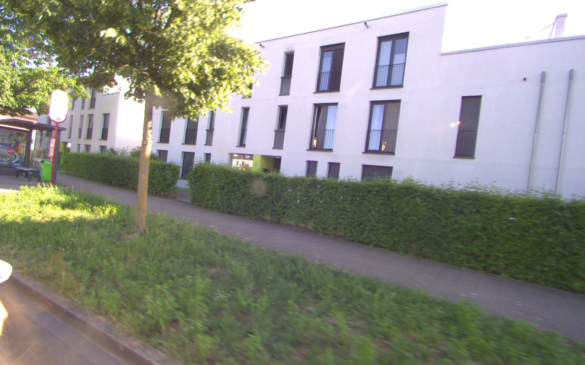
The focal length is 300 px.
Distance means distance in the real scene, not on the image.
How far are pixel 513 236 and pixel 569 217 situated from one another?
34.8 inches

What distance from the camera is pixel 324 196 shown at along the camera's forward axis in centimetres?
816

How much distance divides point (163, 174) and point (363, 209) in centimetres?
916

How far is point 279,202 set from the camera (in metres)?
9.07

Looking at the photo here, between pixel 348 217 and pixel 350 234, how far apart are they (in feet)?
1.37

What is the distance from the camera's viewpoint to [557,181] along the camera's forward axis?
33.1 ft

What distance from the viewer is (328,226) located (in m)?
8.10

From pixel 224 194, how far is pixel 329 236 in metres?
3.99

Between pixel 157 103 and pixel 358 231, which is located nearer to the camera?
pixel 157 103

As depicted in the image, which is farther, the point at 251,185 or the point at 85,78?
the point at 251,185

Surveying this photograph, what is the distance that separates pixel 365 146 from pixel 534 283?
9.21 m

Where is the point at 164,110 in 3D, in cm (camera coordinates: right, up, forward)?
(-233, 139, 541)

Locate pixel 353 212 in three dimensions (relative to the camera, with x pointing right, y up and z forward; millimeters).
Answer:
(1526, -535, 7701)

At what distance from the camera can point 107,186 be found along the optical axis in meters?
14.9

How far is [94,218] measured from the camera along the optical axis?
22.9ft

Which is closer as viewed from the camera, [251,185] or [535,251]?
[535,251]

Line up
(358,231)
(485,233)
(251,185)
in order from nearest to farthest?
(485,233) < (358,231) < (251,185)

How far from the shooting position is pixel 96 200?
910cm

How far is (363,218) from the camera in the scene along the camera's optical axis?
739 centimetres

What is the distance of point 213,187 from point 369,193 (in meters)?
5.73

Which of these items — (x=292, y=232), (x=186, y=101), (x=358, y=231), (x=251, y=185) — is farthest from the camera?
(x=251, y=185)

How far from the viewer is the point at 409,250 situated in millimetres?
6865

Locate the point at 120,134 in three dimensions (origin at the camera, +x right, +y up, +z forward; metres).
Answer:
(-15.23, 4.76, 26.42)
